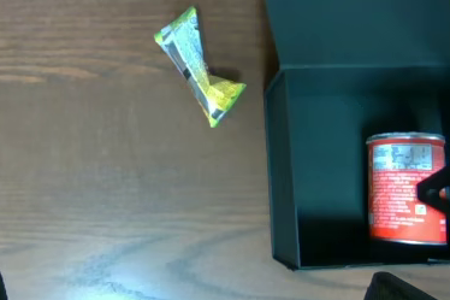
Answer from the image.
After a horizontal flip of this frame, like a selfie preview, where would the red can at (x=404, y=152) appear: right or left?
left
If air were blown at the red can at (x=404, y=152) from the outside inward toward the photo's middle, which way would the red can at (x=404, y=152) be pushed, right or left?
left
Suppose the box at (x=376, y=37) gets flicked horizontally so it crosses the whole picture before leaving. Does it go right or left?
left
